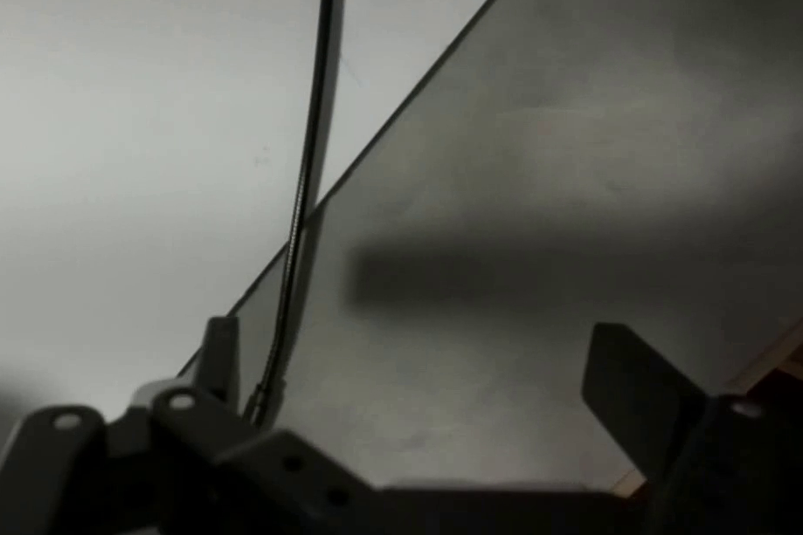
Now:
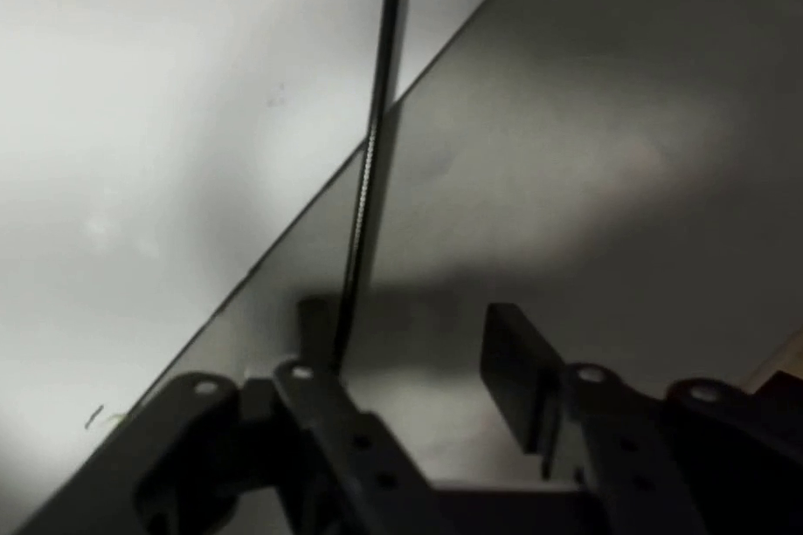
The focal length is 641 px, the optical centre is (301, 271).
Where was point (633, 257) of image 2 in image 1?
[591, 273]
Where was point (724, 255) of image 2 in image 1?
[684, 271]
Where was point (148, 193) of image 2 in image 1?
[172, 229]
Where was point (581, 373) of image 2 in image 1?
on the gripper
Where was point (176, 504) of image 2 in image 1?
on the gripper
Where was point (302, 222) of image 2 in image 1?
[292, 248]
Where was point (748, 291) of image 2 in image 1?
[713, 303]
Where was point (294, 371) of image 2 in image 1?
on the gripper
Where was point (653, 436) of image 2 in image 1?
on the gripper
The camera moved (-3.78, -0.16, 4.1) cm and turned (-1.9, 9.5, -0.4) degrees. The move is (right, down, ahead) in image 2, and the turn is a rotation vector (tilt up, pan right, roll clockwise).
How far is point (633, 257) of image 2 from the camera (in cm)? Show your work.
Same point in image 1: (591, 273)
Lens distortion: small
With the camera's turn undone = (591, 273) rotated by (1.9, -9.5, 0.4) degrees = (471, 254)
Parallax in x = 471 - 633 = -162 px
Pixels from centre = 471 - 301 = 170 px
Depth = (focal length · move right - pixels from centre · move ahead) / parallax = (641 · (-3.78) - 170 · 4.1) / (-162) = (-2422.98 - 697) / (-162) = -3119.98 / (-162) = 19.3 cm
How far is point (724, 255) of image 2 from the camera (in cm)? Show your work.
Same point in image 1: (684, 271)
Lens distortion: small
With the camera's turn undone = (684, 271) rotated by (1.9, -9.5, 0.4) degrees = (552, 253)
Parallax in x = 552 - 724 = -172 px
Pixels from centre = 552 - 301 = 251 px
Depth = (focal length · move right - pixels from centre · move ahead) / parallax = (641 · (-3.78) - 251 · 4.1) / (-172) = (-2422.98 - 1029.1) / (-172) = -3452.08 / (-172) = 20.1 cm
